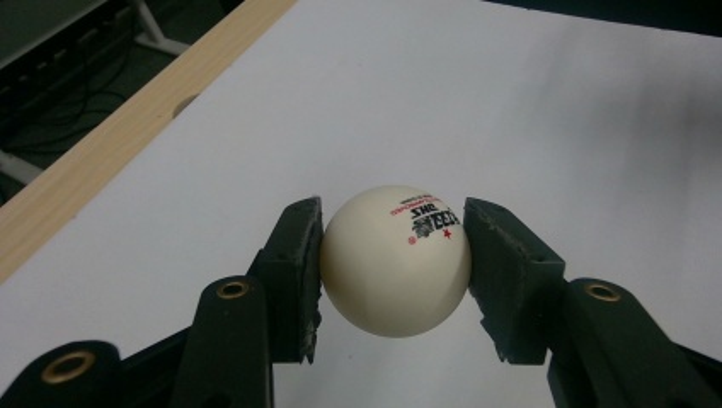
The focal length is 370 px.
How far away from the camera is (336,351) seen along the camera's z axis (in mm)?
220

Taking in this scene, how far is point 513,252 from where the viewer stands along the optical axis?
6.9 centimetres

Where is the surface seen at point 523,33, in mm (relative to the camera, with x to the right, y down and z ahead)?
(163, -172, 369)

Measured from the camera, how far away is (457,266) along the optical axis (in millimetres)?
77

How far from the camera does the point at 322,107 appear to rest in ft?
1.096

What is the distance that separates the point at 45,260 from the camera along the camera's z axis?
0.269 metres

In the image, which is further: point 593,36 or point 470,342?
point 593,36

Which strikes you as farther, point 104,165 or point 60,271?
point 104,165

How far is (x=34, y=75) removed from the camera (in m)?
1.574

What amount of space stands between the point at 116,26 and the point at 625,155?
214.8 centimetres

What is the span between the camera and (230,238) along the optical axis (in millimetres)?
267

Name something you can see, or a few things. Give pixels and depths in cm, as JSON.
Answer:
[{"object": "white ping-pong ball", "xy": [395, 259], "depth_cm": 7.2}]

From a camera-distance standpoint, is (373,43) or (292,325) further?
(373,43)

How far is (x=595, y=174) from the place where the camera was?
273 millimetres

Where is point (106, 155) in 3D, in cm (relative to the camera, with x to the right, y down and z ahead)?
(-24.6, -4.7, 35.5)

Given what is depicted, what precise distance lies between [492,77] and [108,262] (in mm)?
350

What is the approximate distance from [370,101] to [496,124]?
11.1 centimetres

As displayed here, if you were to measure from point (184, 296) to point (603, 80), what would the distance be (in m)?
0.382
